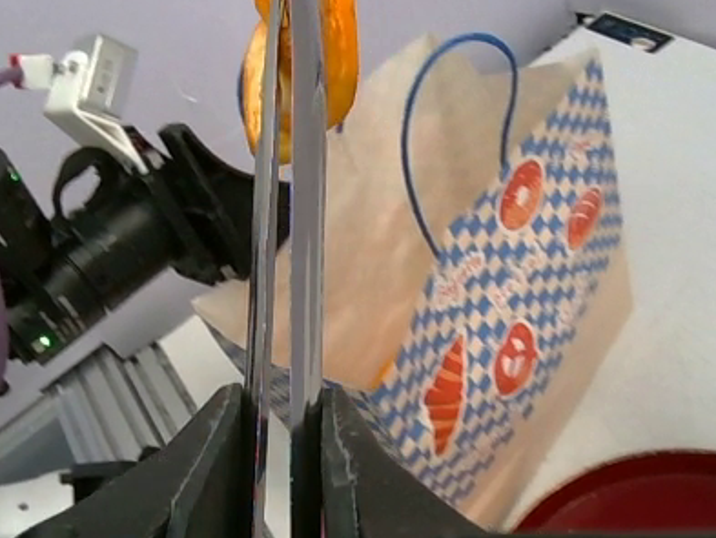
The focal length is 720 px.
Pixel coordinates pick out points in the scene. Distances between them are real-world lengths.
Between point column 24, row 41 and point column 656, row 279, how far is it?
roughly 24.1 in
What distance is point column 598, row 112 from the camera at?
roughly 19.0 in
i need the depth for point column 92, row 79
roughly 14.6 in
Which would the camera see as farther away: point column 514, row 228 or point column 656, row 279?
point column 656, row 279
